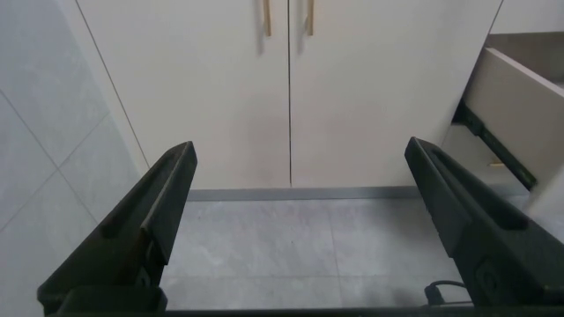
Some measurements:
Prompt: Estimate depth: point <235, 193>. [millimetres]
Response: It's about 993 millimetres away.

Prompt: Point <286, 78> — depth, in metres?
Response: Around 0.665 metres.

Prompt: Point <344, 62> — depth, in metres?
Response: Its depth is about 0.638 metres.

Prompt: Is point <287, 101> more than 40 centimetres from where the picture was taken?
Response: yep

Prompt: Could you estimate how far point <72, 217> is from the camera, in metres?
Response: I'd estimate 0.583 metres.

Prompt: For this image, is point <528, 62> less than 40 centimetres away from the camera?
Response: nope

